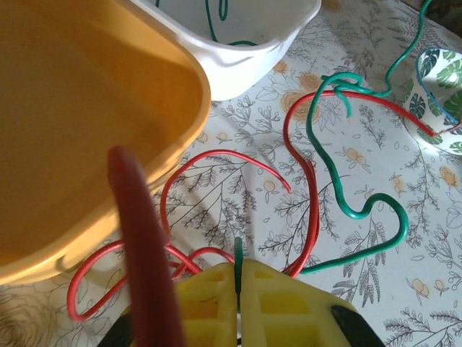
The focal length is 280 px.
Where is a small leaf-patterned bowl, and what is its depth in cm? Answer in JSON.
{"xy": [437, 111], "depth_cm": 23.4}
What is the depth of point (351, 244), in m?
0.21
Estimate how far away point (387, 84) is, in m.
0.32
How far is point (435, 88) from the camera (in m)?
0.30
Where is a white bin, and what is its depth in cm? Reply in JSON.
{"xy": [270, 23], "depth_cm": 30.0}
